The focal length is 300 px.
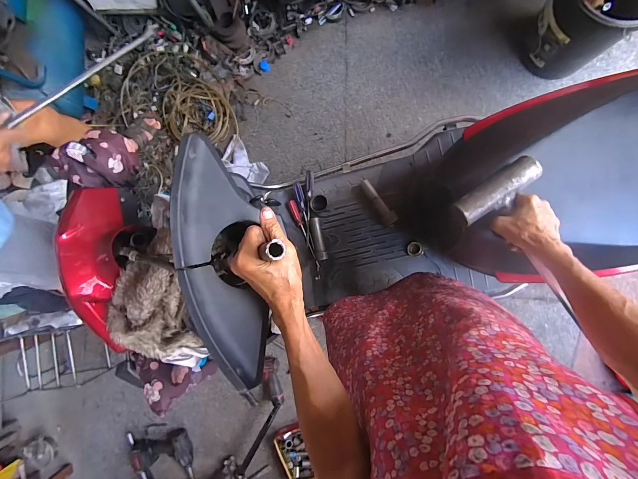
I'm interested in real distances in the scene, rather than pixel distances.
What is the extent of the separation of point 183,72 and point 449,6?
3.628ft

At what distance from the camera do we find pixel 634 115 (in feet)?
1.556

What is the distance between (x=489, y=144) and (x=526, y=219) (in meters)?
0.226

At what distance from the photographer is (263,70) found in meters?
1.281

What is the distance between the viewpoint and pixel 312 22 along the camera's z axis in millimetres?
1266

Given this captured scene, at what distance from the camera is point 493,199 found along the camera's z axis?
472 millimetres

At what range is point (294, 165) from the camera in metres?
1.307

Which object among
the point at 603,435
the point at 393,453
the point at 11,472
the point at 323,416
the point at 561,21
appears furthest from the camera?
the point at 11,472

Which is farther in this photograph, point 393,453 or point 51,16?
point 51,16

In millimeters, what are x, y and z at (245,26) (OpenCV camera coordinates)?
(-302, -879, 1238)

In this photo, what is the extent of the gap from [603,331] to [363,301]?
1.443 feet

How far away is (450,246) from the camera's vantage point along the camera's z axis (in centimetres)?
58.4

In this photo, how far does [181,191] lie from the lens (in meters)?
0.373

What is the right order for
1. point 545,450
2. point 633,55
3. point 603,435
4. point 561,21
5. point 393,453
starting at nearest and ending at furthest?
point 545,450, point 603,435, point 393,453, point 561,21, point 633,55

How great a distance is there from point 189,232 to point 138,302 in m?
0.357

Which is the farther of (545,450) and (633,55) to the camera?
(633,55)

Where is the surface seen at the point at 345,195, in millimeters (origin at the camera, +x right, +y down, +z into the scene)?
(81, -135, 915)

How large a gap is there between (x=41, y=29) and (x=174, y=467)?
184.6 cm

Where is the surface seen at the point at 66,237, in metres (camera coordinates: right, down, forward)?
(-0.566, -0.006, 0.671)

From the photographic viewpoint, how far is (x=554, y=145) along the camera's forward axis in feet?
1.697

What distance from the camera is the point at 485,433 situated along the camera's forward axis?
17.1 cm

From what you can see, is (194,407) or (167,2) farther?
(194,407)

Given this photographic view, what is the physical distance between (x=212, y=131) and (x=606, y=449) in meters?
1.429
